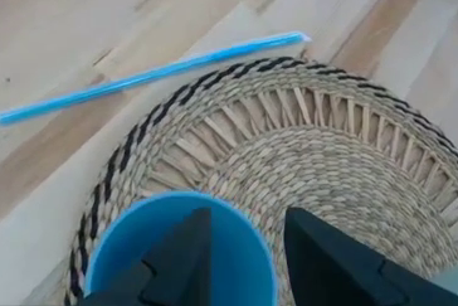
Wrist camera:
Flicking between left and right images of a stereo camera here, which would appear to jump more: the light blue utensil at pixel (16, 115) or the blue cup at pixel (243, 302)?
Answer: the blue cup
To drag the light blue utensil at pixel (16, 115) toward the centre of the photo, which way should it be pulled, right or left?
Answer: right
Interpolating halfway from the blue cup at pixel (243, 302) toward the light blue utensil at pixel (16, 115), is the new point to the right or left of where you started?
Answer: left
